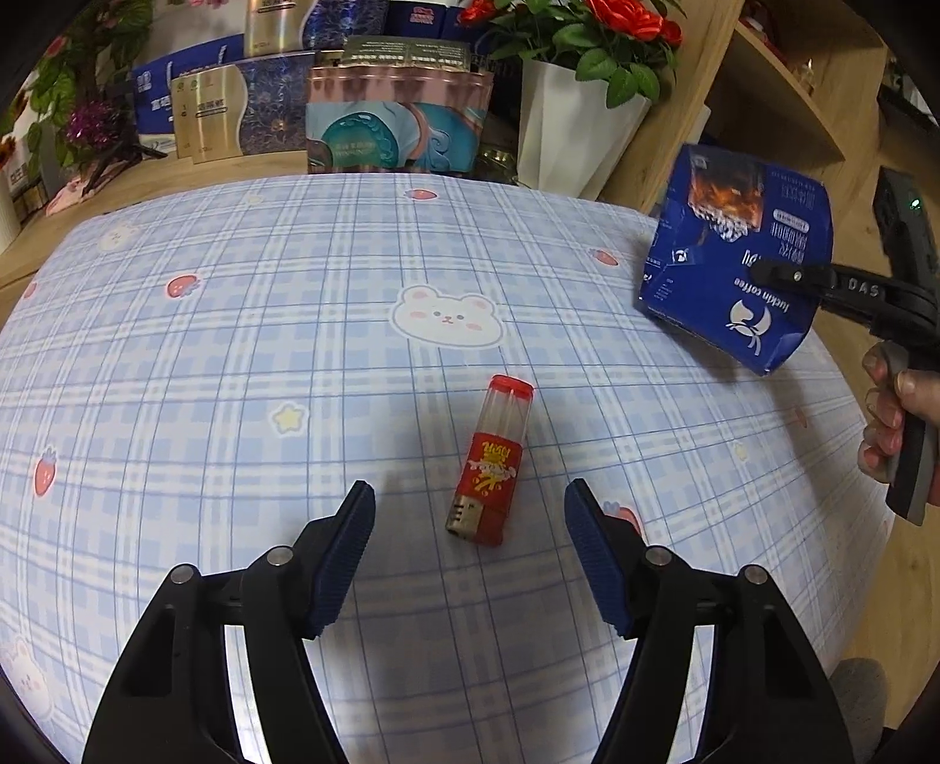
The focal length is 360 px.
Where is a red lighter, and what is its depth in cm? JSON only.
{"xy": [477, 513], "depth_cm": 13.8}
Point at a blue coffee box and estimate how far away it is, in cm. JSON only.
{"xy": [732, 210], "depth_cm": 18.1}
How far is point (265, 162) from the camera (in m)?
0.375
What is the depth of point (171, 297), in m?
0.177
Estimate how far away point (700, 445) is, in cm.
19.8
